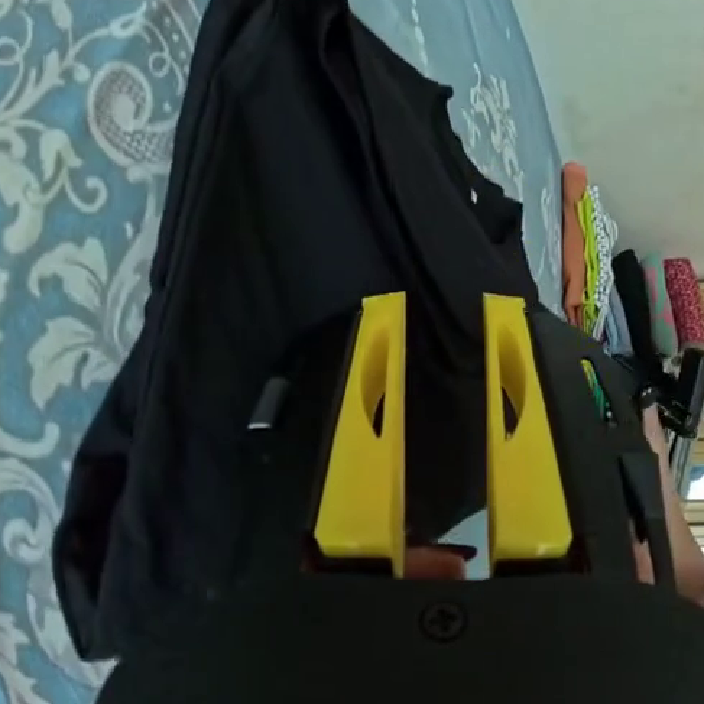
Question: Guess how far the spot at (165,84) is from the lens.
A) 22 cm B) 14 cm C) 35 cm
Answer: B

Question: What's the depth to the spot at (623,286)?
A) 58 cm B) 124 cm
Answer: B

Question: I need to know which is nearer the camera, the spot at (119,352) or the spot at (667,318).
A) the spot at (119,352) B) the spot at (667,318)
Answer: A

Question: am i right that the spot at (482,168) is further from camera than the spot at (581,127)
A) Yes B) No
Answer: B

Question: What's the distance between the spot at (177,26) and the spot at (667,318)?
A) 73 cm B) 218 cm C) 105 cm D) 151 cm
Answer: D

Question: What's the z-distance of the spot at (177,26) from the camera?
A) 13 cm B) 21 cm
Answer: A

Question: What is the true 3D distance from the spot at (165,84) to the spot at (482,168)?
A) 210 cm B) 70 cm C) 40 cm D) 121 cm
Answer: C

